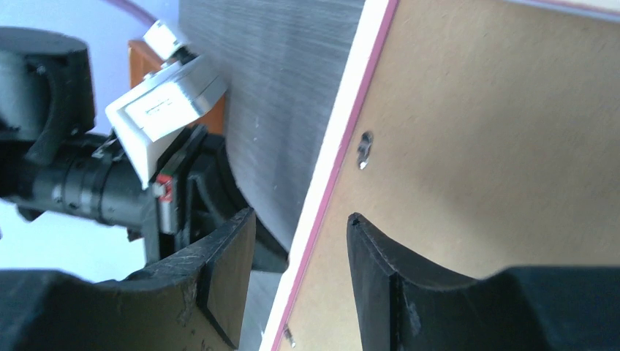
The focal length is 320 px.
1. Find the distance between the spot at <590, 77> and the backing board near <497, 146>.
Approximately 4.0 centimetres.
2. If you stretched a string from the spot at <171, 186> straight to the spot at <187, 95>, how long would it be?
Approximately 5.7 centimetres.
3. How far is it from the spot at <65, 129> over to the spot at <219, 213>?
Approximately 10.7 centimetres.
4. Estimate the distance between the camera and the backing board near <497, 146>.
Approximately 14.4 centimetres.
5. Measure the spot at <29, 52> to the spot at <305, 169>, straight line.
Approximately 18.4 centimetres.
6. How much distance separates the camera from the spot at <590, 77>?
Approximately 11.6 centimetres.
